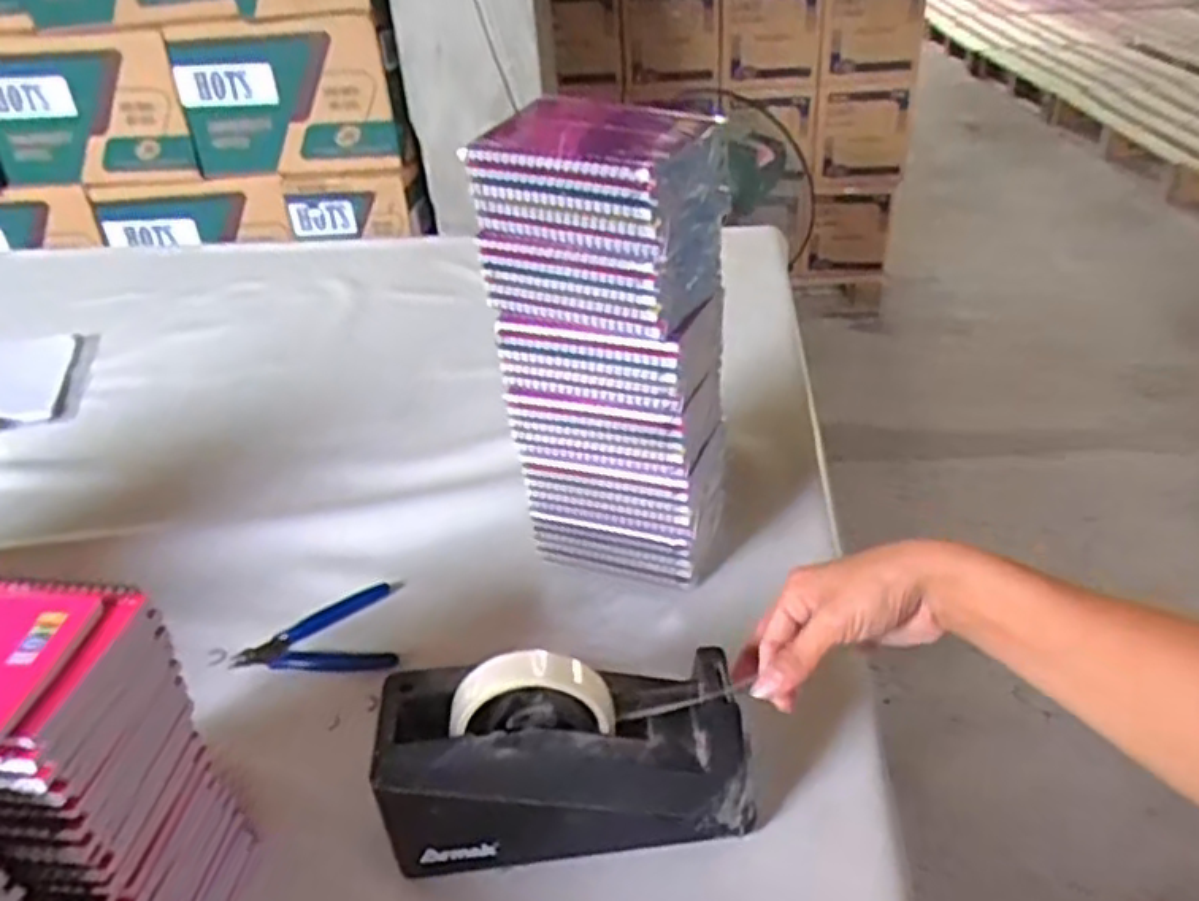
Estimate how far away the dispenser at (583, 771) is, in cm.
50.7
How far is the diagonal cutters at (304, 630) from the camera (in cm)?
68.8
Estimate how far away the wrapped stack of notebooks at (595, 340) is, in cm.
62.7
